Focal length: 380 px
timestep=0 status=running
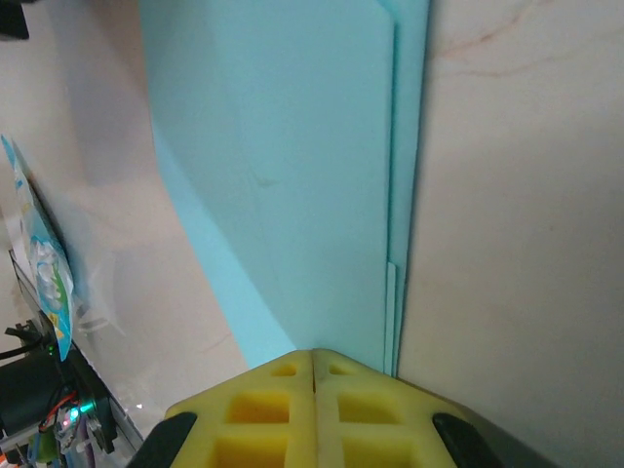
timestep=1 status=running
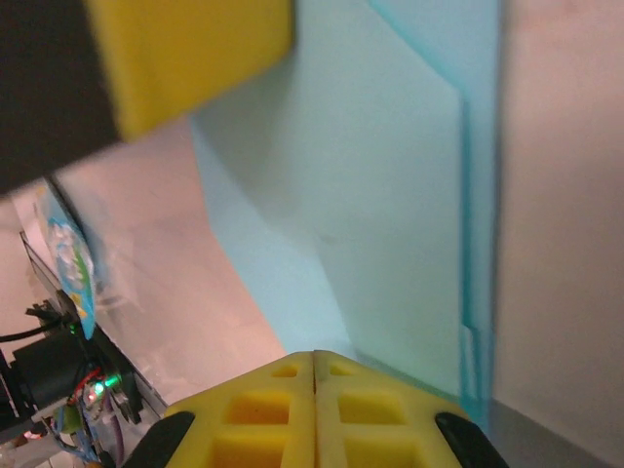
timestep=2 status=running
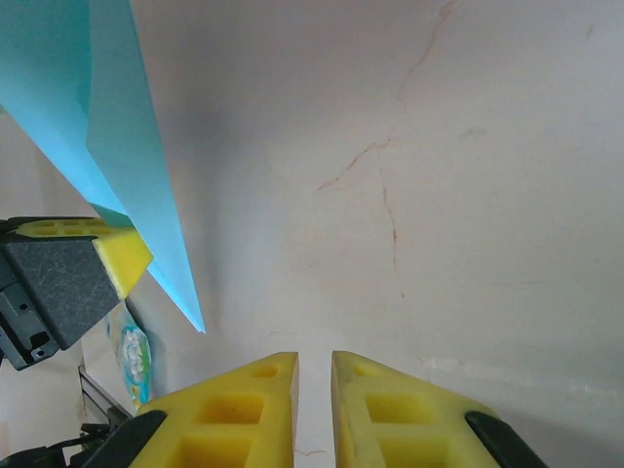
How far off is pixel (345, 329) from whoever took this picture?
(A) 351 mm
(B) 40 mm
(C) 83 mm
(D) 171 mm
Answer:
(D) 171 mm
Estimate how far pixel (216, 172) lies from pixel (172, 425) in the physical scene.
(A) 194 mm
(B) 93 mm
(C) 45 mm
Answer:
(A) 194 mm
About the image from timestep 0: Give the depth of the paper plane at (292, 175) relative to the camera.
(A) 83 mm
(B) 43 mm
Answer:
(A) 83 mm
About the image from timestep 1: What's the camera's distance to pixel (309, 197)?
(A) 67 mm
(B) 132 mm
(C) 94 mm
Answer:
(C) 94 mm
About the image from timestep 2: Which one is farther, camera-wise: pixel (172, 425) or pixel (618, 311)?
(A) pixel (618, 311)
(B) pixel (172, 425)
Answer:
(A) pixel (618, 311)
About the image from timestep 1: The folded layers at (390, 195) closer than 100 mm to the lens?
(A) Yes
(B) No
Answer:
(A) Yes
